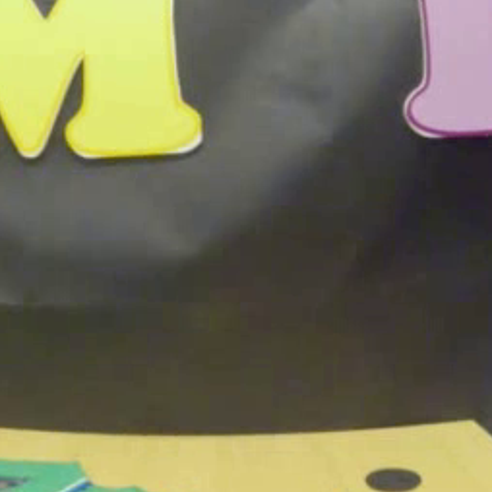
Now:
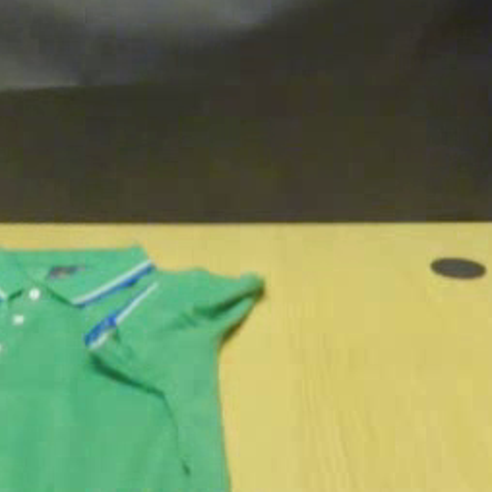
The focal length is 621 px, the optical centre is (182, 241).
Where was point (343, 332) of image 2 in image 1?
out of view
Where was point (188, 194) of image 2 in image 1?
[131, 406]
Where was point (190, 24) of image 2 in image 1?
[129, 243]
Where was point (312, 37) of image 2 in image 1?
[249, 256]
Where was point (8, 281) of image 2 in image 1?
out of view
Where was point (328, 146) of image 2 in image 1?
[266, 360]
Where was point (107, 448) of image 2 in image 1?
out of view
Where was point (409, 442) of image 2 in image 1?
out of view
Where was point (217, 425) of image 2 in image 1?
out of view
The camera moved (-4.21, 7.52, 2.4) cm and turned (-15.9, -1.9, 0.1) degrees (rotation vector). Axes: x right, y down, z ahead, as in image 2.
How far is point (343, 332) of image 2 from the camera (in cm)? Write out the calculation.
In image 1: out of view, so can't triangulate
Estimated depth: about 45.2 cm
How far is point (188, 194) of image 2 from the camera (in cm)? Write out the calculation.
In image 1: (131, 406)
Lens distortion: too large to triangulate
Estimated depth: about 68.5 cm
